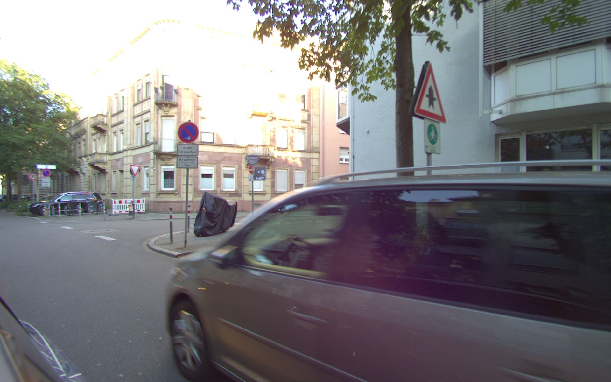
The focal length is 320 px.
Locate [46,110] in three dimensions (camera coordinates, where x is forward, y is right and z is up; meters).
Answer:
(31.38, -25.08, 7.58)

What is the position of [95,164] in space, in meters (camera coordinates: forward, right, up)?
(29.48, -19.02, 2.27)

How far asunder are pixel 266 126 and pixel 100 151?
17.8 m

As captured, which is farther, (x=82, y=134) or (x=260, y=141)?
(x=82, y=134)

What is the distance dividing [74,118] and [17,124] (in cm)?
521

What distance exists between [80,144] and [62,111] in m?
4.19

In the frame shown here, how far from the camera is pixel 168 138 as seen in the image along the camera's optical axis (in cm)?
2340

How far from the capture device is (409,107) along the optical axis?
4.64 m

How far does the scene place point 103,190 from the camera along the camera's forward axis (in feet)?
103

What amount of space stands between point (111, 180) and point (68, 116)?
10330 millimetres

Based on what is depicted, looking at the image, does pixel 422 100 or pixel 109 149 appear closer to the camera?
pixel 422 100

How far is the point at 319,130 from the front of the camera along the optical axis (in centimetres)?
2837

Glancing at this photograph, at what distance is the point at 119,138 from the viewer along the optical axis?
1134 inches

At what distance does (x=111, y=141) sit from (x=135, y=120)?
5777 millimetres

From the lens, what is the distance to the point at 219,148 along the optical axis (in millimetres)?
24592

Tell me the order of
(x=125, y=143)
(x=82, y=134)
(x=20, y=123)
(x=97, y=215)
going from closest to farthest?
(x=97, y=215) → (x=125, y=143) → (x=20, y=123) → (x=82, y=134)

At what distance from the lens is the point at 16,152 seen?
25.3 meters

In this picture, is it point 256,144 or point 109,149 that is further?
point 109,149

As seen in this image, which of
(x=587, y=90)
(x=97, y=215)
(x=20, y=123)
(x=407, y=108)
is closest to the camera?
(x=407, y=108)

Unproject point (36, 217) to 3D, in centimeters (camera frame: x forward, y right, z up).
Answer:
(2172, -1806, -183)

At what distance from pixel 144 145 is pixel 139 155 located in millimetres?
1452

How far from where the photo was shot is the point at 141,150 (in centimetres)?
2528

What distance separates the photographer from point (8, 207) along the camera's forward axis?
35.9m
